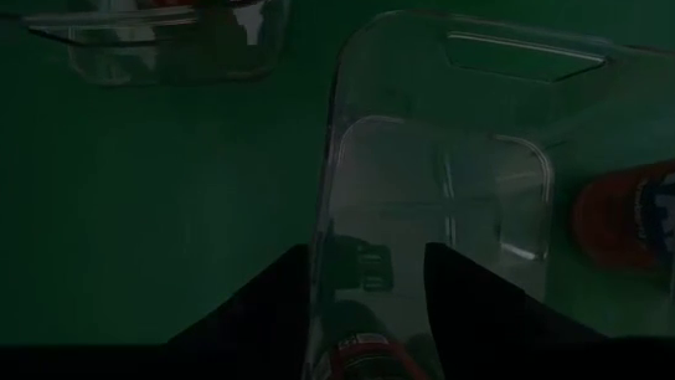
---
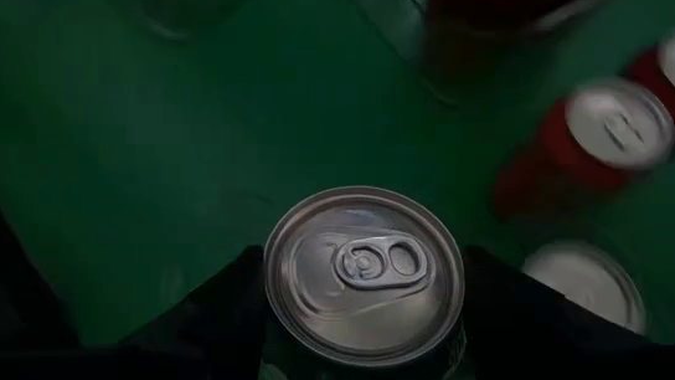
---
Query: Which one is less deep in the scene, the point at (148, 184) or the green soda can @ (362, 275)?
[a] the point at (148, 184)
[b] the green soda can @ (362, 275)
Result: [b] the green soda can @ (362, 275)
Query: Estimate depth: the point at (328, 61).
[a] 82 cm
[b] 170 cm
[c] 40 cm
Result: [c] 40 cm
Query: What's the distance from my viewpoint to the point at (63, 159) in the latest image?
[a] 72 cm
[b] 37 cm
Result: [b] 37 cm
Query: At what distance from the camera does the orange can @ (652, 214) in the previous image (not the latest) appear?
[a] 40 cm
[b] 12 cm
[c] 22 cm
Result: [c] 22 cm
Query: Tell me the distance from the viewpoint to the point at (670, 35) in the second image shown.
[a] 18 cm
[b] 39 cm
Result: [b] 39 cm
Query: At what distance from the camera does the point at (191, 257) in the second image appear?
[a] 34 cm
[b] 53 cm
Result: [a] 34 cm
